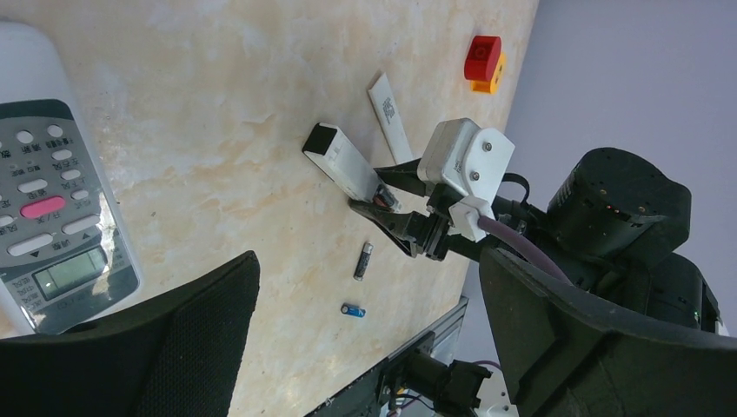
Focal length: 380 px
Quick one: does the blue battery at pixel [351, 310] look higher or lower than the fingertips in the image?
lower
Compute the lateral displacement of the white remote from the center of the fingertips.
left 0.139 m
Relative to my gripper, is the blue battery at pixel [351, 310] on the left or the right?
left
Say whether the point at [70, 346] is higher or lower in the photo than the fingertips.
lower
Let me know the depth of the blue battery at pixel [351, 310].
0.426 m
